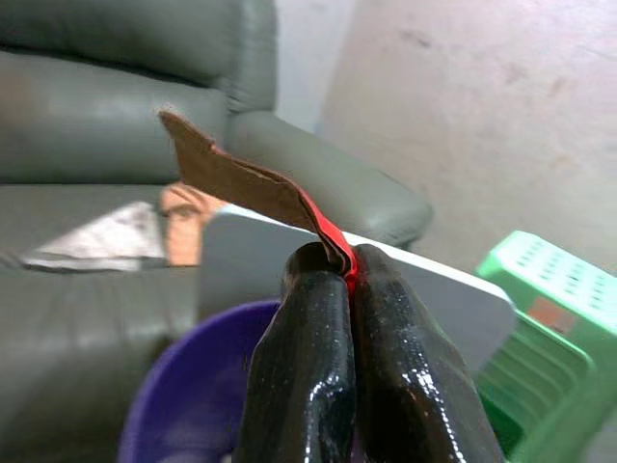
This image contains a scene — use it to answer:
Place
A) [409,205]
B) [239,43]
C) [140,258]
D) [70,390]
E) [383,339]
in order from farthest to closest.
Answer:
1. [239,43]
2. [409,205]
3. [140,258]
4. [70,390]
5. [383,339]

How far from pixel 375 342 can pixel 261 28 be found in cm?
109.8

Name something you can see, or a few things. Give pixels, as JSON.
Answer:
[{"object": "flat red carton", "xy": [254, 185]}]

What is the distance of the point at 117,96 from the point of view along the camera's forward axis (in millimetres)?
828

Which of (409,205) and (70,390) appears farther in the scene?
(409,205)

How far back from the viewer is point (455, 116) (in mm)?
1054

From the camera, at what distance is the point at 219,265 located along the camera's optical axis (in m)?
0.44

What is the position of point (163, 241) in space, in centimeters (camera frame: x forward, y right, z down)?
(68.1, -26.0, 1.6)

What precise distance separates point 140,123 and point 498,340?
2.572 feet

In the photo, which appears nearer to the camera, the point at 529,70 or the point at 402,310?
the point at 402,310

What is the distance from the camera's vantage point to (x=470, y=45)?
101.1 centimetres

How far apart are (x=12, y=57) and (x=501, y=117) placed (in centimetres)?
109.6

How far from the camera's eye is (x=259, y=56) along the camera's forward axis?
1.01 metres

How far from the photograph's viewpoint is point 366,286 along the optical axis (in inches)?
2.93

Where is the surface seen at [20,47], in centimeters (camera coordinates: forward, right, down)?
(80.7, -60.5, -38.4)

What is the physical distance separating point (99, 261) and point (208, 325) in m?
0.35

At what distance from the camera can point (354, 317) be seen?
0.236ft

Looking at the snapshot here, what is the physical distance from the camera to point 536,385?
61.4cm
